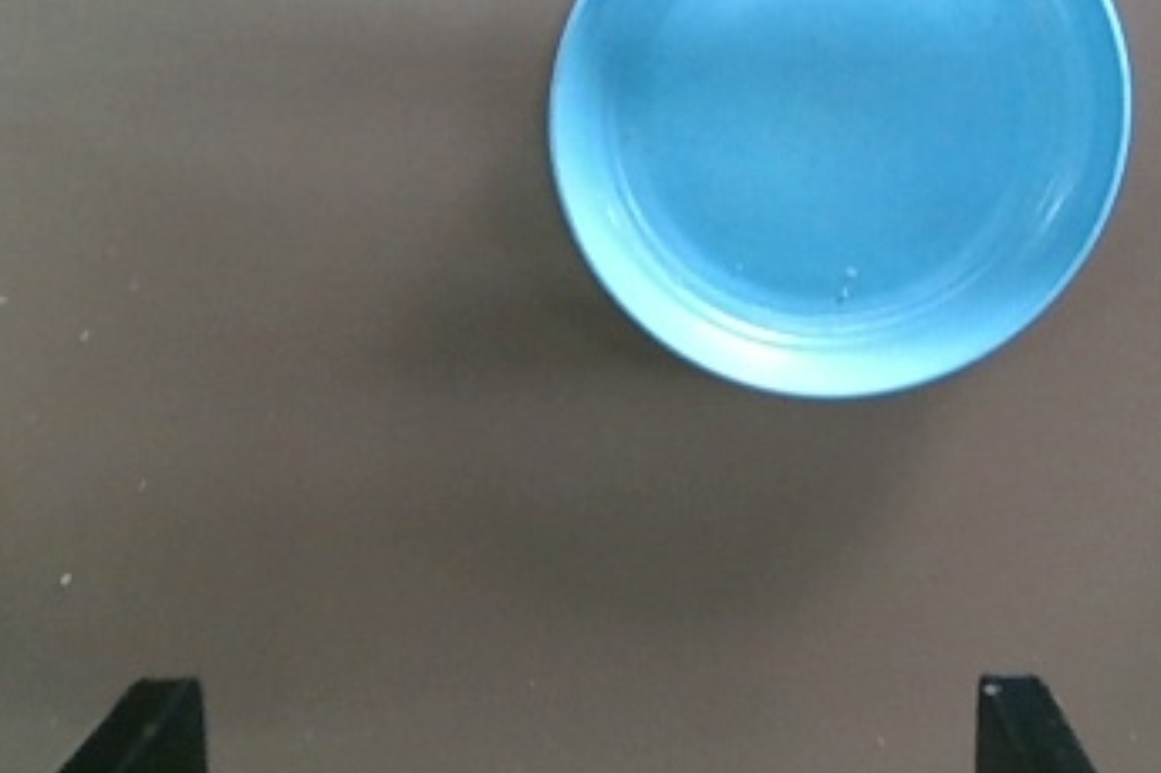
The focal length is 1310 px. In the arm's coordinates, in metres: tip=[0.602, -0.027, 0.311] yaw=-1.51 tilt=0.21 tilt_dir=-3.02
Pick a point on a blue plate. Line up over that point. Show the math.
Blue plate: pixel (845, 86)
Spot straight below the gripper: (637, 124)
Offset right in the picture ≈ 0.074 m
Offset up in the picture ≈ 0.012 m
Picture right, in the arm's axes = (cos(yaw), sin(yaw)) = (cos(-1.51), sin(-1.51)) = (0.061, -0.998)
Picture up, in the arm's axes = (-sin(yaw), cos(yaw)) = (0.998, 0.061)
Move = offset right · picture right + offset up · picture up = 0.074 · (0.061, -0.998) + 0.012 · (0.998, 0.061) = (0.016, -0.073) m
New position = tip + move = (0.602, -0.027) + (0.016, -0.073) = (0.618, -0.100) m
Distance to move = √(0.016² + (-0.073)²) = 0.075 m
Lined up before moving (within 0.02 m)? 0.075 ≥ 0.02, so no
